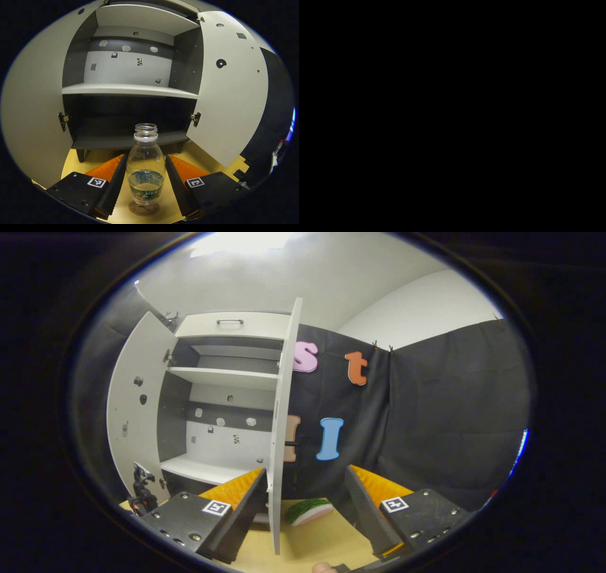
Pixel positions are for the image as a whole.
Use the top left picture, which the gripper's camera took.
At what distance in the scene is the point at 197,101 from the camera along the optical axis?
33.2 centimetres

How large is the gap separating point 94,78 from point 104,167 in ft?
1.60

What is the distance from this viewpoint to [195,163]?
1.182 feet

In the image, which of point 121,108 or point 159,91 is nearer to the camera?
point 159,91

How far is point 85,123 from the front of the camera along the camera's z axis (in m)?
0.36

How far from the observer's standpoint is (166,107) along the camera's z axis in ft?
1.82

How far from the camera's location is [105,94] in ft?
1.48

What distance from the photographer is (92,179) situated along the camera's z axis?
6.0cm

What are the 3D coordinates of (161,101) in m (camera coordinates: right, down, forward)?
(0.064, -0.063, 0.556)

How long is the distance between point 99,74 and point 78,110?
23.2 cm

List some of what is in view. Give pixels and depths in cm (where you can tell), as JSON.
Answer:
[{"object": "round coaster", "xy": [143, 208]}, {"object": "cabinet", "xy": [130, 90], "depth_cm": 24.6}, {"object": "bottle", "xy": [146, 168], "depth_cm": 11.4}]

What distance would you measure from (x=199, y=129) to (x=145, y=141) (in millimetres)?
268

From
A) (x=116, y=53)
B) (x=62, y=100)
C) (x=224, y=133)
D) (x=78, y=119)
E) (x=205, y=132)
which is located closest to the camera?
(x=62, y=100)

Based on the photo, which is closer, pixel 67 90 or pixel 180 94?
pixel 67 90

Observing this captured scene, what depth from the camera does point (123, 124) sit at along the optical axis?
0.40 metres

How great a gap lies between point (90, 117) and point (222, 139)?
1.766 feet

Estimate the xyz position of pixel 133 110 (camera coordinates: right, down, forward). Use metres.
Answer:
(-0.083, -0.010, 0.528)

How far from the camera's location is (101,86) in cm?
26.4
